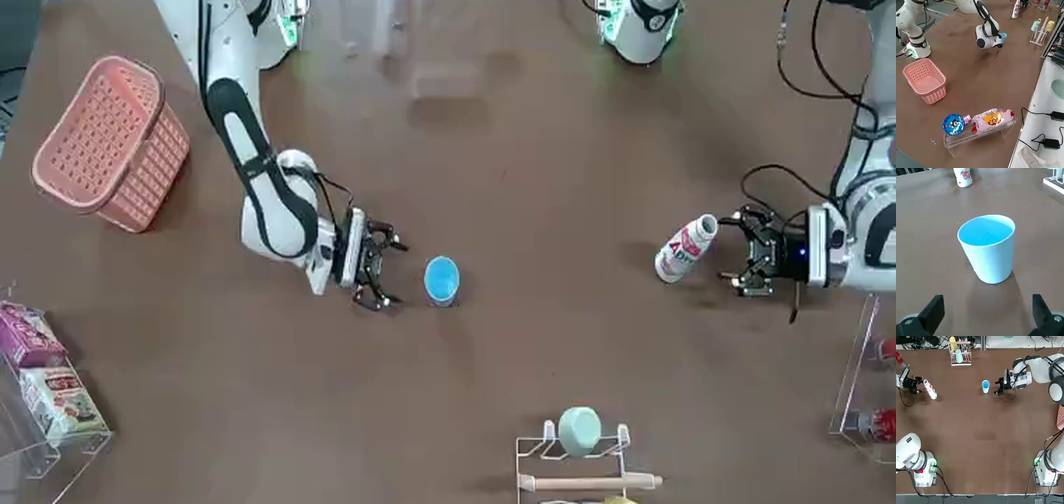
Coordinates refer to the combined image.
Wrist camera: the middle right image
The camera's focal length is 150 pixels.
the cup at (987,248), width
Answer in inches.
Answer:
Approx. 2.7 inches.
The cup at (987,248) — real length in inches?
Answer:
Approx. 4.0 inches.
